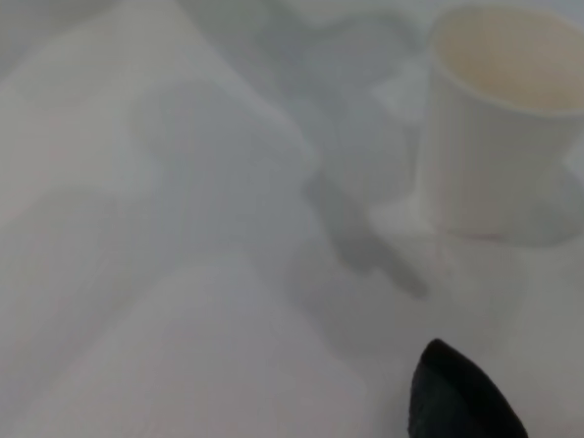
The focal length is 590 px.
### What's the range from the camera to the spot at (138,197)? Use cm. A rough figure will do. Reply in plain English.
From the viewpoint of this photo, the spot at (138,197) is 28 cm away.

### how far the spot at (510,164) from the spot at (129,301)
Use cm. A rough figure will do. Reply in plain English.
The segment joining the spot at (510,164) and the spot at (129,301) has a length of 16 cm.

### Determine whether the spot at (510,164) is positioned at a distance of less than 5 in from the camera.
no

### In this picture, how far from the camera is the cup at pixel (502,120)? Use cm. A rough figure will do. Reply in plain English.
The cup at pixel (502,120) is at a depth of 21 cm.

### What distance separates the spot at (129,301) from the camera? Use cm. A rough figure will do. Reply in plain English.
Looking through the camera, the spot at (129,301) is about 24 cm away.

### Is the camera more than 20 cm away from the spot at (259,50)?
yes

